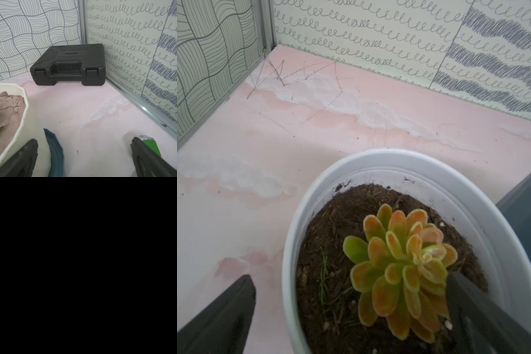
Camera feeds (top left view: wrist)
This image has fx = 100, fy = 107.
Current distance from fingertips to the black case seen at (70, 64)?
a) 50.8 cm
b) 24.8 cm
b) 24.8 cm
